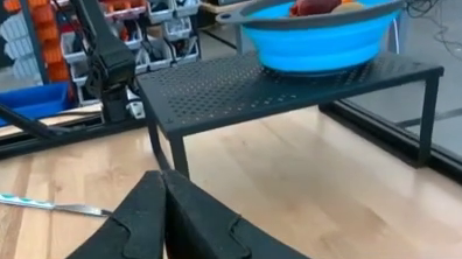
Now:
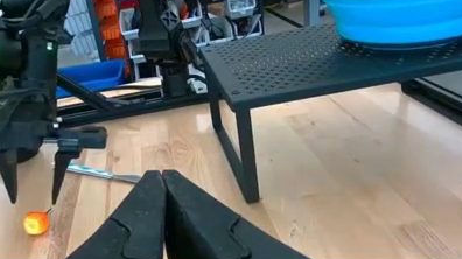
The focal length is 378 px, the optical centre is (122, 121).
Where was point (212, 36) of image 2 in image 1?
[152, 58]
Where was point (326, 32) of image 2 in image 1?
[250, 59]
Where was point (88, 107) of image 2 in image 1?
[28, 136]
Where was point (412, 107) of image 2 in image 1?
[330, 127]
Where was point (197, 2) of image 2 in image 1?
[136, 26]
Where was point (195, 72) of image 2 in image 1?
[134, 97]
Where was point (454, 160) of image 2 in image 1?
[363, 173]
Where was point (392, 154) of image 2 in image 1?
[313, 170]
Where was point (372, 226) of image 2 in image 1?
[298, 241]
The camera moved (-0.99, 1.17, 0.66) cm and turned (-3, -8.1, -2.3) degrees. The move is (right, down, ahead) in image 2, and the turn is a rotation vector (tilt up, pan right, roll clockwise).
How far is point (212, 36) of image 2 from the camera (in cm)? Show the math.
In image 1: (152, 58)
Lens distortion: small
With the camera's turn undone = (152, 58) rotated by (3, 8.1, 2.3) degrees = (210, 38)
Disparity in x = 210 - 212 = -2 px, too small to triangulate
Depth ≈ 233.7 cm
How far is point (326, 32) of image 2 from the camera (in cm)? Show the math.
In image 1: (250, 59)
Lens distortion: small
With the camera's turn undone = (250, 59) rotated by (3, 8.1, 2.3) degrees = (318, 41)
Disparity in y = 41 - 32 = 9 px, too small to triangulate
Depth ≈ 51.7 cm
